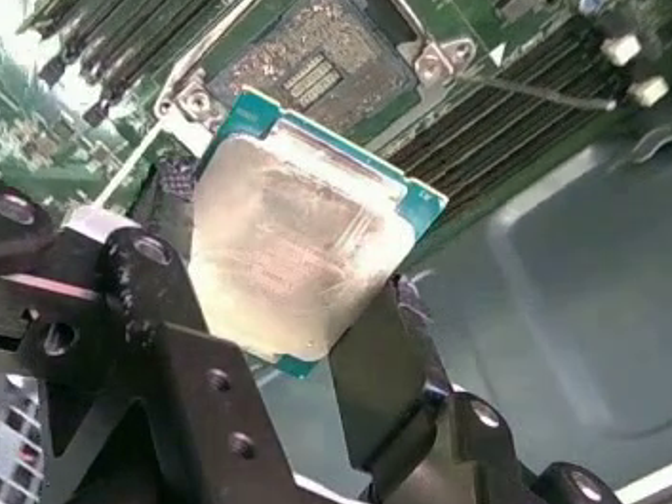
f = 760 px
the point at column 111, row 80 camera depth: 27.0 centimeters
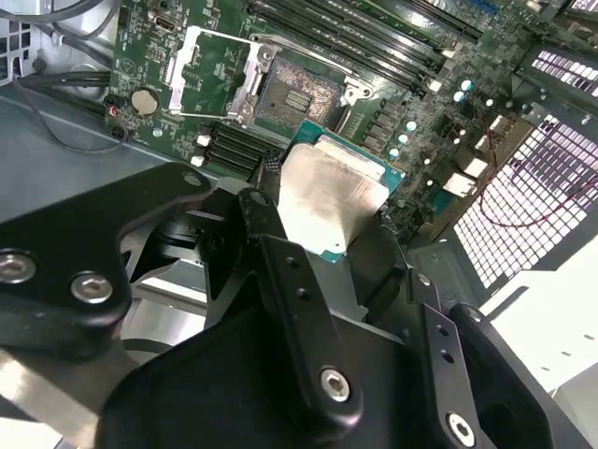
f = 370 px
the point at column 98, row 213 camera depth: 7.5 centimeters
